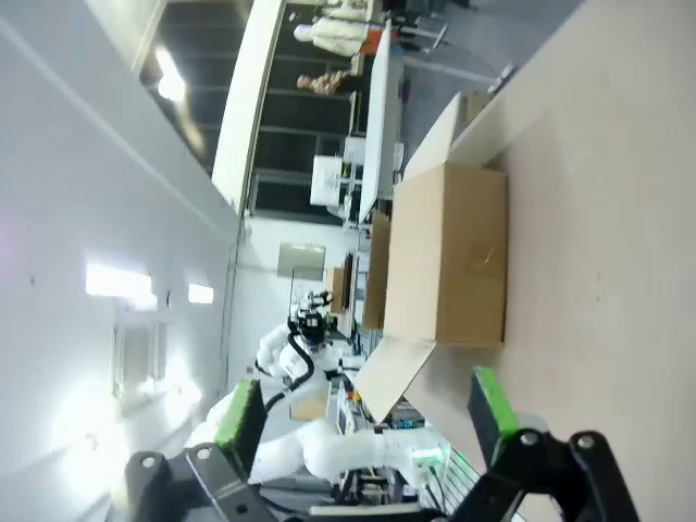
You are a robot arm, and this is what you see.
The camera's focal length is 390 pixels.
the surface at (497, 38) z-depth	2.36 metres
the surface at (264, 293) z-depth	6.07 metres
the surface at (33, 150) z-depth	1.50 metres
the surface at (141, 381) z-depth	2.94 metres
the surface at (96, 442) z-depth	2.11 metres
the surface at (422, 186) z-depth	0.56 metres
